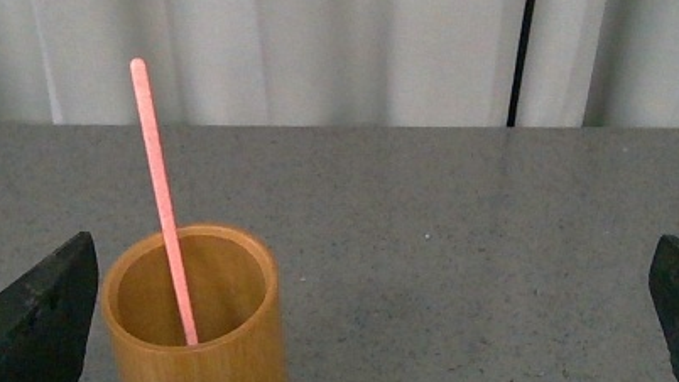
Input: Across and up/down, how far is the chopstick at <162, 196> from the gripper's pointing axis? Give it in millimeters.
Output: 76 millimetres left and 126 millimetres down.
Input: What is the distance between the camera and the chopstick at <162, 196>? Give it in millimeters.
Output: About 314 millimetres.
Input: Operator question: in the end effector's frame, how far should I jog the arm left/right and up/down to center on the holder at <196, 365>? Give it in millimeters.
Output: 53 millimetres left and 159 millimetres down.
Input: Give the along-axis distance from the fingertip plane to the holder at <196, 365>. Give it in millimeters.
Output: About 106 millimetres.
